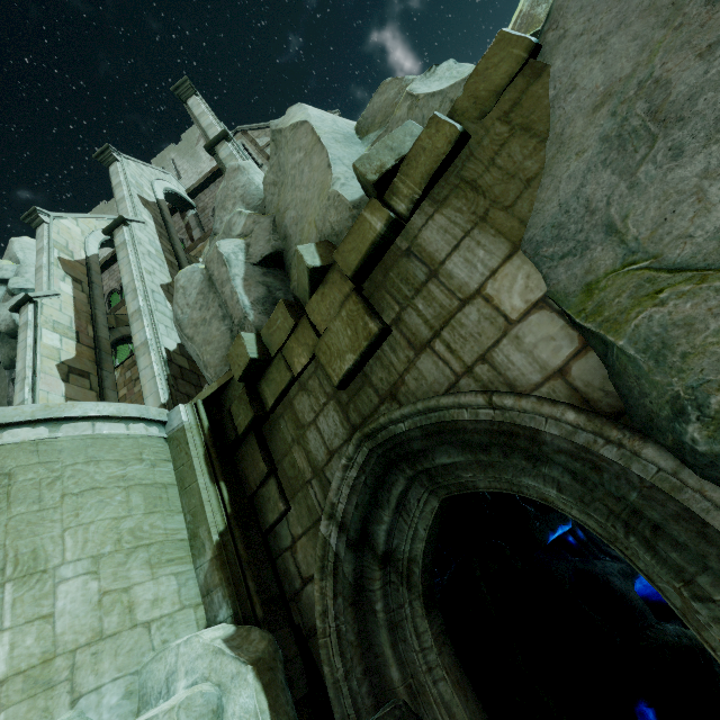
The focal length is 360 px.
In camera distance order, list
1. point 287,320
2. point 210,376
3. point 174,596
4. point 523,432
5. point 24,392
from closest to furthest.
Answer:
point 523,432
point 174,596
point 287,320
point 210,376
point 24,392

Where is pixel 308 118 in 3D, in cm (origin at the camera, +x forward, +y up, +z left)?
(618, 414, 88)

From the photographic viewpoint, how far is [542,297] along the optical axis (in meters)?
2.92

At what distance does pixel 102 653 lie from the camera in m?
3.31

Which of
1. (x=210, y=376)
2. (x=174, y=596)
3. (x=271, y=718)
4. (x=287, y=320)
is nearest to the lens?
(x=271, y=718)

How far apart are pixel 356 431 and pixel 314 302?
1.75 meters

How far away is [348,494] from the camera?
13.4 ft

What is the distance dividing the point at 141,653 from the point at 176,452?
2363 millimetres

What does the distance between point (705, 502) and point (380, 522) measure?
2.88 meters

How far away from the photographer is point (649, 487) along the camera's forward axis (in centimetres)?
238

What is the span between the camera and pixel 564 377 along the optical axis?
2750 millimetres

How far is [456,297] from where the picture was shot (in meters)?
3.44

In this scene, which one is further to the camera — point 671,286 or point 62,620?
point 62,620

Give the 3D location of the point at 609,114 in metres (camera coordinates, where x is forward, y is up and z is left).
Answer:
(2.62, 1.79, -1.81)

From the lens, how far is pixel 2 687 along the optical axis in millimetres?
2910

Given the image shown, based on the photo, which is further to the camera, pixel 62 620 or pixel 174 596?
pixel 174 596

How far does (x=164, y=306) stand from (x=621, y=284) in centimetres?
1093

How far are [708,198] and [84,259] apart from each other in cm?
2082

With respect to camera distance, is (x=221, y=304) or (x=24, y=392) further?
(x=24, y=392)

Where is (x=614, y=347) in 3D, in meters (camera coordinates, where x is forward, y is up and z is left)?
(2.35, 0.08, -1.66)

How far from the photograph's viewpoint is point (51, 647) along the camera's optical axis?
3182 mm

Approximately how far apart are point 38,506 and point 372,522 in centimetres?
362

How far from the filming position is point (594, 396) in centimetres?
260
